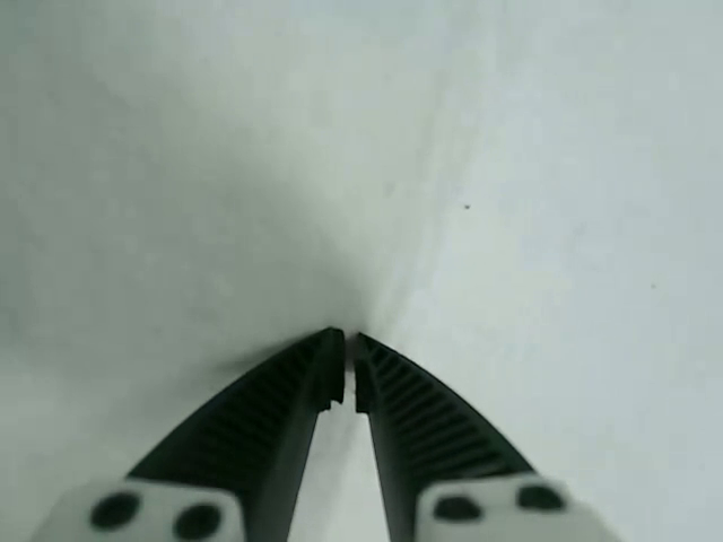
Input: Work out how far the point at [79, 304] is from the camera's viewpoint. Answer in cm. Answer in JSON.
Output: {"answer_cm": 12.2}
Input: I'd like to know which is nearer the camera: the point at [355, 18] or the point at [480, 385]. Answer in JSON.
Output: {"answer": "point at [355, 18]"}
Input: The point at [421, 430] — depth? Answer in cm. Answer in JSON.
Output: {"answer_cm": 9.3}
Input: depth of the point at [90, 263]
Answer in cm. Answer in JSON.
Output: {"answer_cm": 12.0}
